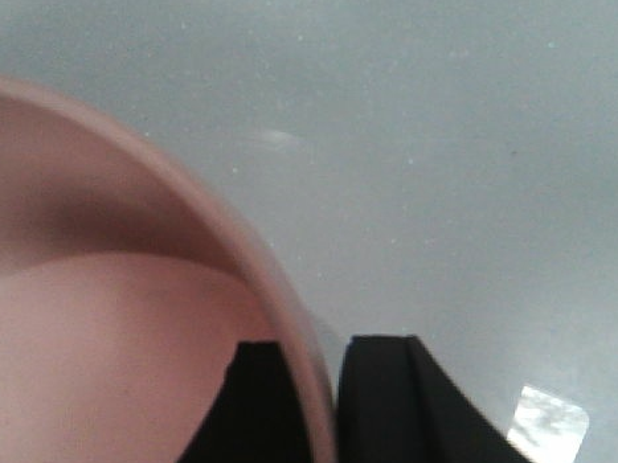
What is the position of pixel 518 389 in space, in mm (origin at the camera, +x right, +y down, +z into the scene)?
(55, 41, 171)

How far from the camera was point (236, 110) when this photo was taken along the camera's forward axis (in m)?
0.180

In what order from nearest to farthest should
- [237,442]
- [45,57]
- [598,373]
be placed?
[237,442]
[598,373]
[45,57]

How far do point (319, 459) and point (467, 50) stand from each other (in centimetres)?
11.9

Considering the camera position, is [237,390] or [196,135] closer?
[237,390]

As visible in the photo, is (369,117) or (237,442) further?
(369,117)

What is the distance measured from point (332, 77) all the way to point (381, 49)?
0.015 meters

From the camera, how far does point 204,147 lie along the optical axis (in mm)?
183

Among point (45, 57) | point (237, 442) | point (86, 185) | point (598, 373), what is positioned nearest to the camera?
point (237, 442)

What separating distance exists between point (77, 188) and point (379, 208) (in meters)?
0.076

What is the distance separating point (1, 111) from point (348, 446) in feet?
0.304

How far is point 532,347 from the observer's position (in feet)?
0.555

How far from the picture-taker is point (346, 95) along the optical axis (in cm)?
17.4

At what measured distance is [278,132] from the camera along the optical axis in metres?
0.178

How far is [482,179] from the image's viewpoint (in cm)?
16.9

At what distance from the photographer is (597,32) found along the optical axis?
16.0cm

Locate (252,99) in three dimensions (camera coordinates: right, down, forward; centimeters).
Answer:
(-1.6, -3.7, 17.9)

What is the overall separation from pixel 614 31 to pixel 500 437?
120mm

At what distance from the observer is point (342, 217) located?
6.97 inches

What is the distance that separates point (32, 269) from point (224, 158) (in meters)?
0.057

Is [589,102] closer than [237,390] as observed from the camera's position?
No

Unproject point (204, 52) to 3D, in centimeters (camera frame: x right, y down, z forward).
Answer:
(-2.9, -5.0, 18.1)

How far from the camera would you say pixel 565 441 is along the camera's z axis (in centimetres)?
16.9
